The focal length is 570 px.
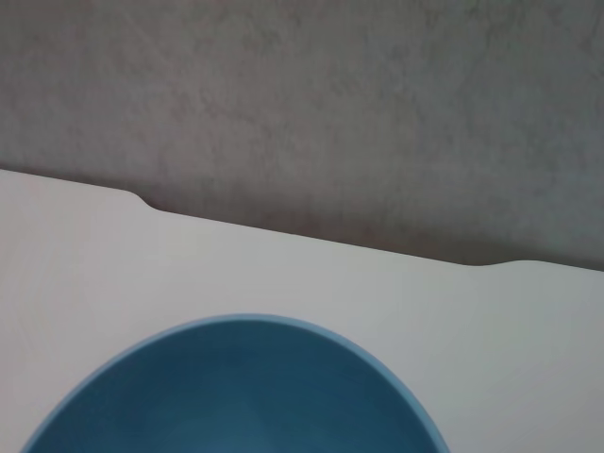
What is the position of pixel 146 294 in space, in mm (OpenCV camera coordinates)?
(-135, 56, 481)

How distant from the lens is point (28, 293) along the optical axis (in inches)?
19.20

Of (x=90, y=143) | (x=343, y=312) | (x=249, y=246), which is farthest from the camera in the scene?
(x=90, y=143)

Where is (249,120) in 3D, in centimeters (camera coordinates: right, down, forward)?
(-5.4, -10.0, 53.0)

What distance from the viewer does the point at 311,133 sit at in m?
0.512

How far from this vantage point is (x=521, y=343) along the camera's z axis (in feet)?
1.380

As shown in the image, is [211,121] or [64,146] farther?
[64,146]

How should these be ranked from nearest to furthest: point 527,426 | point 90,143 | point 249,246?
point 527,426, point 249,246, point 90,143

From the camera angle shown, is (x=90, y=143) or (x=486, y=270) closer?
(x=486, y=270)

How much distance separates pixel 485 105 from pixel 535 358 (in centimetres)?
19.2

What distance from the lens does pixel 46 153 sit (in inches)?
26.16

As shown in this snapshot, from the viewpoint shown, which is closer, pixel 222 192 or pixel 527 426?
pixel 527 426

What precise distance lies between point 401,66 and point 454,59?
0.041 m

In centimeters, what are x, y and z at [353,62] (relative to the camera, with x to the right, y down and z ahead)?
(3.6, -13.3, 46.2)

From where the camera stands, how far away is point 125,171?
2.072ft

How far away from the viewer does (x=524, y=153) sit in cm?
45.5

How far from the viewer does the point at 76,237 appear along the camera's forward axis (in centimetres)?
56.0

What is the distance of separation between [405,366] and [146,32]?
1.207 feet

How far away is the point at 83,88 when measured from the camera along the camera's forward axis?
0.587m

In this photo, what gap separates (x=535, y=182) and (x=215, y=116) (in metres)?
0.290

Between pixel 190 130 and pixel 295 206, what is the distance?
12.8cm

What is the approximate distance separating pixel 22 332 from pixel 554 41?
448 millimetres

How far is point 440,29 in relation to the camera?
16.70 inches
